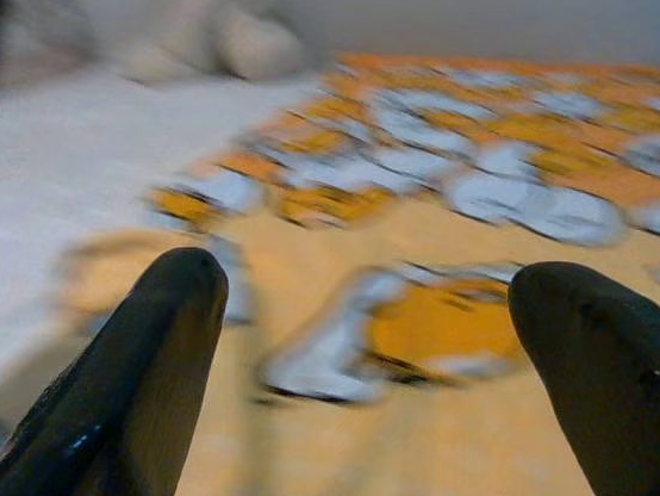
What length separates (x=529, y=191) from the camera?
1.830ft

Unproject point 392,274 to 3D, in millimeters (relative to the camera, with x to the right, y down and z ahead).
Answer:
(53, 23, 415)

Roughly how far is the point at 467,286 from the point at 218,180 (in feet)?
1.114

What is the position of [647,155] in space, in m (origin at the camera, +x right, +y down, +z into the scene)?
(0.425, -0.124, 0.643)

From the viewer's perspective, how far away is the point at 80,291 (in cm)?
37.7

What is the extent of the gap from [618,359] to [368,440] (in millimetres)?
229

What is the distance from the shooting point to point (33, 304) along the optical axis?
42.5 cm

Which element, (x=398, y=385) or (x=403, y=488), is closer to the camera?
(x=403, y=488)

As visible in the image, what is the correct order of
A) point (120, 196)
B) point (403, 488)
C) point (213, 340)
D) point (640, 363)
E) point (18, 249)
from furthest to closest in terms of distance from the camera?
1. point (120, 196)
2. point (18, 249)
3. point (403, 488)
4. point (213, 340)
5. point (640, 363)

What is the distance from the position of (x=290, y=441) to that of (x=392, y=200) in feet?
1.085

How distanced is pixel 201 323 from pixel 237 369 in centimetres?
24.6

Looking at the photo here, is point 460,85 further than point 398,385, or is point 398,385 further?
point 460,85

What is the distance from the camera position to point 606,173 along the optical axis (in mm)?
594

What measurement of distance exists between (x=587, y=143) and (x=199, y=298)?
0.746m

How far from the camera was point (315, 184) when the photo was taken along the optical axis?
1.948ft

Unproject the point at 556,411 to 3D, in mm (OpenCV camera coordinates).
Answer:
(42, 31, 91)

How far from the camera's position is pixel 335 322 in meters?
0.361

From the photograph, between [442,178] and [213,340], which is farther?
[442,178]

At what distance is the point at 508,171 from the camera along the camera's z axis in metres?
0.616

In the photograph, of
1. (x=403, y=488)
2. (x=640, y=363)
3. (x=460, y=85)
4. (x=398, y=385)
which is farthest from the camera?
(x=460, y=85)

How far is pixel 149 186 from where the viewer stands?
647mm

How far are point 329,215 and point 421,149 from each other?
0.245 metres

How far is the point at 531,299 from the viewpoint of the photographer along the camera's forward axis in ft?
0.316
